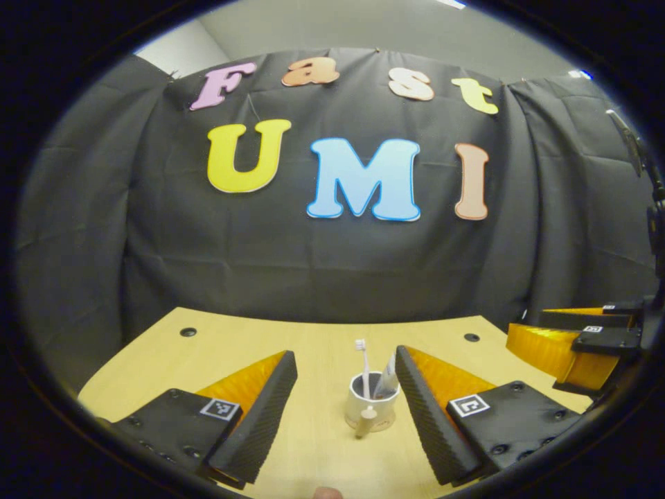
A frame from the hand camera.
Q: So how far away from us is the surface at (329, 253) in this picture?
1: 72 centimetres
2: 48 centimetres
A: 1: 72 centimetres
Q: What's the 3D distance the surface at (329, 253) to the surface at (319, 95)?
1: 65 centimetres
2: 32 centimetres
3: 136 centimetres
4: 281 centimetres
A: 1: 65 centimetres
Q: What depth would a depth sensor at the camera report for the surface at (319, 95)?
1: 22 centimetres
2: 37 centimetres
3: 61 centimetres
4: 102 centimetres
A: 3: 61 centimetres
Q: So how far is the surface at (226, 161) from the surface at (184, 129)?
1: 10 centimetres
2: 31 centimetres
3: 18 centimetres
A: 2: 31 centimetres
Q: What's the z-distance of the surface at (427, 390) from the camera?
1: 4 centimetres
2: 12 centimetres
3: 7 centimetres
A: 3: 7 centimetres
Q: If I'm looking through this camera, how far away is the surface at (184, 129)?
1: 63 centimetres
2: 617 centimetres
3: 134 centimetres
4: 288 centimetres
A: 1: 63 centimetres
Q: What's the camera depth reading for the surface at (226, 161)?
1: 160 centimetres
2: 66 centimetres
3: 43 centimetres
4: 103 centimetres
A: 2: 66 centimetres
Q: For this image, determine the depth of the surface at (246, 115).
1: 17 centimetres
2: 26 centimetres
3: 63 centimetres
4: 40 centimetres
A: 3: 63 centimetres
